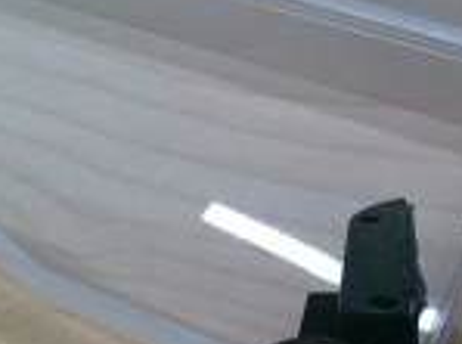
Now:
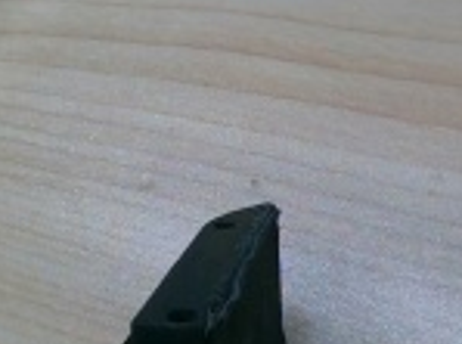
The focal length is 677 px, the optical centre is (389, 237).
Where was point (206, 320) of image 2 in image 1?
on the gripper
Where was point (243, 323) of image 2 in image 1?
on the gripper
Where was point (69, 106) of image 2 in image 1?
out of view
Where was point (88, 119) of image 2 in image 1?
out of view
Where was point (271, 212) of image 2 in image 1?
on the gripper
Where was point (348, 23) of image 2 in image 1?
out of view
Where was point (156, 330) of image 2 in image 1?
on the gripper
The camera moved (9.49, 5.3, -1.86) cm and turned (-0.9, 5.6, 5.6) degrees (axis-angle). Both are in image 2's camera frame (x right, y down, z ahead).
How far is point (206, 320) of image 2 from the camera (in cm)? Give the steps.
Match in image 1: it moves with the camera, so can't triangulate
Depth by eye ≈ 6.5 cm
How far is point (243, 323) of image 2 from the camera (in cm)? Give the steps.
Match in image 1: it moves with the camera, so can't triangulate
Depth by eye ≈ 7.6 cm
